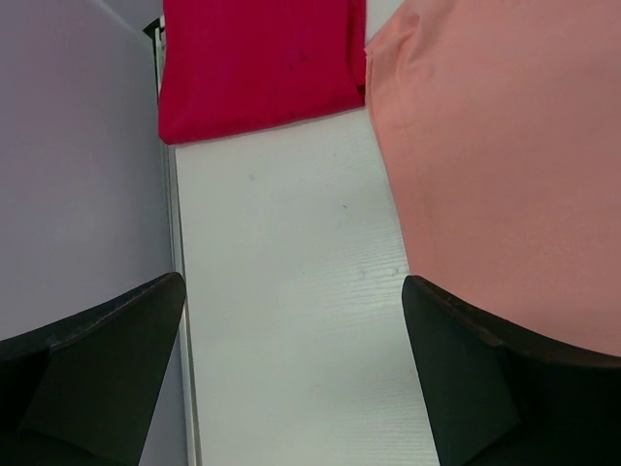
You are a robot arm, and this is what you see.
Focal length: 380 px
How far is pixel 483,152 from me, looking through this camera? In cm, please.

31.4 cm or so.

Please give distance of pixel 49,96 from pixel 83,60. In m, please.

0.084 m

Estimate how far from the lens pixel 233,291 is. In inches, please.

It's about 15.4 in away.

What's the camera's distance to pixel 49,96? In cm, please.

Estimated at 38.8 cm.

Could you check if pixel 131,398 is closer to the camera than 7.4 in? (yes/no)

Yes.

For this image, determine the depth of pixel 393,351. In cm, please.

Roughly 31.7 cm.

